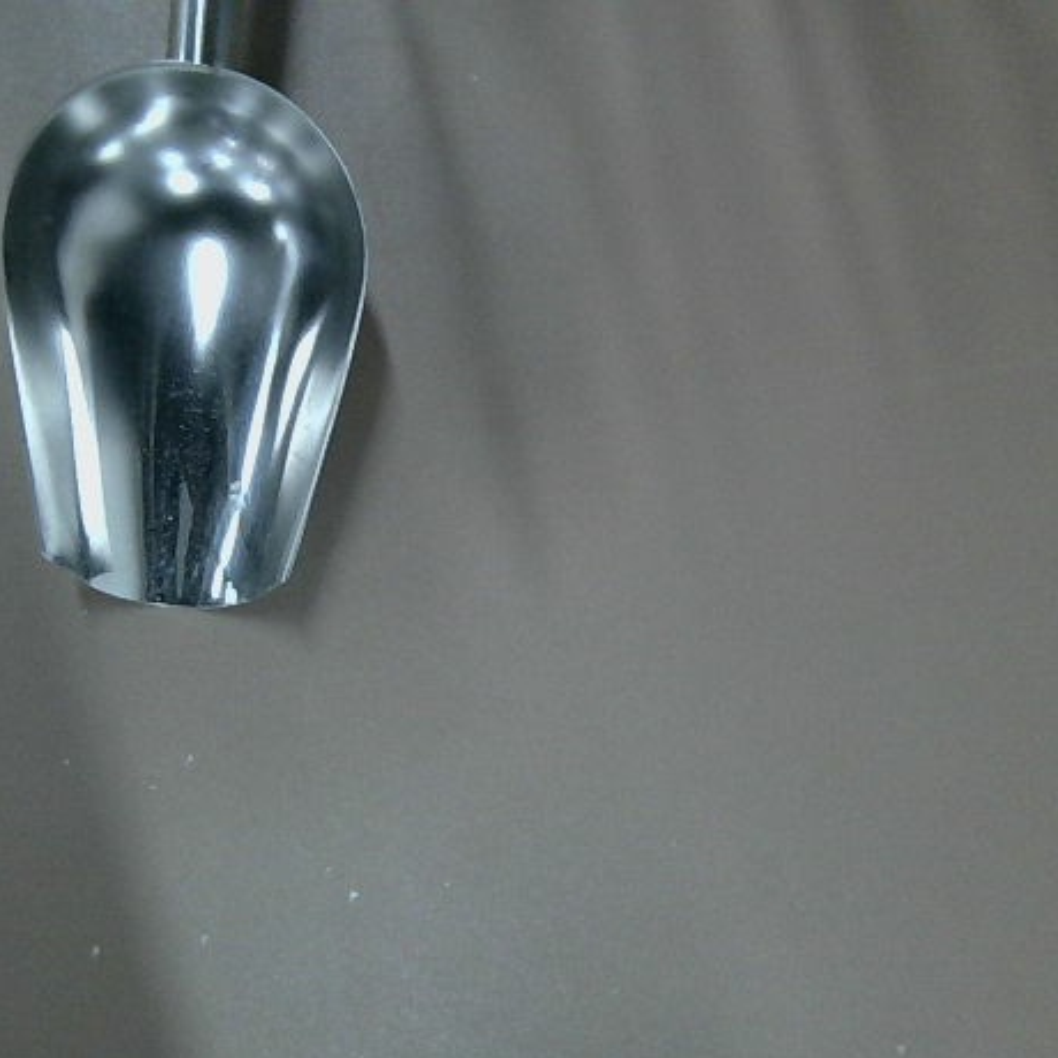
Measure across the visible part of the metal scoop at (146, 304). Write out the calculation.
Physical span ≈ 9.3 cm
Opposite edges: (8, 304), (362, 304)
Span in the image = 362 - 8 = 354 px
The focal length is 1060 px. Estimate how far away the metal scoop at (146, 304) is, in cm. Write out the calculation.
Depth = focal length × physical span / span in the image = 1060 × 9.3 / 354 = 27.8 cm
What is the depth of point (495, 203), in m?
0.330
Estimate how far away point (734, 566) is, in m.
0.337
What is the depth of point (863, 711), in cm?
34.1
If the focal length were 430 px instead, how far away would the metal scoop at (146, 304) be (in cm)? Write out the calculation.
Depth = focal length × physical span / span in the image = 430 × 9.3 / 354 = 11.3 cm
